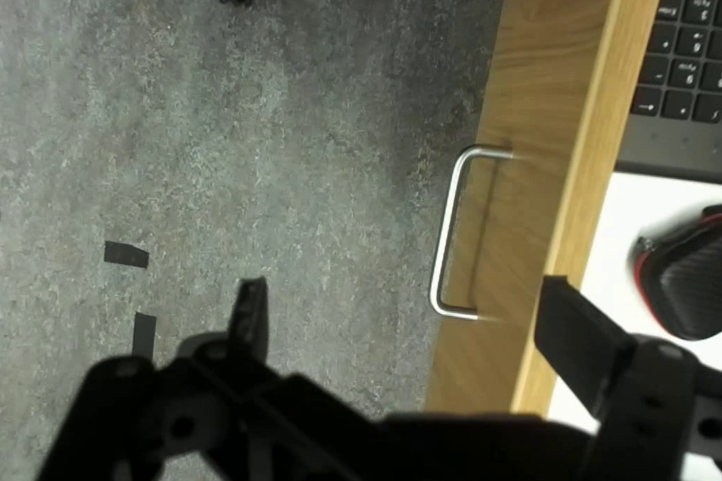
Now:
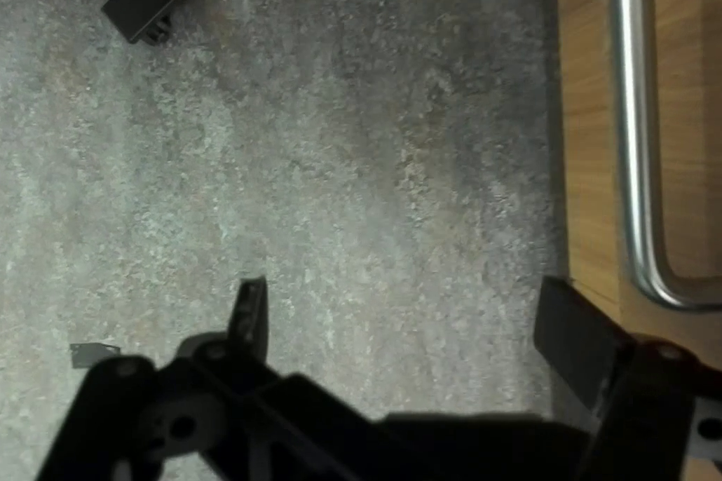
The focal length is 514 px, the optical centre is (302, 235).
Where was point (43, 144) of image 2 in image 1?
[117, 66]
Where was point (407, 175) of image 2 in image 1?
[418, 169]
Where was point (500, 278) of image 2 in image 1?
hidden
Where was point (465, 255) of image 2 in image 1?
hidden
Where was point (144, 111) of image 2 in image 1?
[213, 60]
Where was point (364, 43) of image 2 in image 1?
[413, 53]
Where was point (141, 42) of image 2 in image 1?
[228, 3]
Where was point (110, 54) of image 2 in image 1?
[195, 2]
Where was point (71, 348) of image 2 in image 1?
[105, 244]
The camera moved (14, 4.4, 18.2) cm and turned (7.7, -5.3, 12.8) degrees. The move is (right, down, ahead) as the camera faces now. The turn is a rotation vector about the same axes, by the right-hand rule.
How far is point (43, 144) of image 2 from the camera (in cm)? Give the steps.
Match in image 1: (117, 66)
Lens distortion: small
Without the rotation = (117, 66) rotated by (-7.7, 5.3, -12.8) degrees = (150, 180)
Shift in x = 150 - 43 = 107 px
Pixels from centre = 150 - 302 = -152 px
Depth = (focal length * move right - pixels from centre * move ahead) / shift = (514 * 14 - (-152) * 18.2) / 107 = (7196 - (-2766.4)) / 107 = 9962.4 / 107 = 93.1 cm
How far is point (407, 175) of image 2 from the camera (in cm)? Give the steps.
Match in image 1: (418, 169)
Lens distortion: small
Without the rotation = (418, 169) rotated by (-7.7, 5.3, -12.8) degrees = (457, 208)
Shift in x = 457 - 407 = 50 px
Pixels from centre = 457 - 302 = 155 px
Depth = (focal length * move right - pixels from centre * move ahead) / shift = (514 * 14 - 155 * 18.2) / 50 = (7196 - 2821) / 50 = 4375 / 50 = 87.5 cm
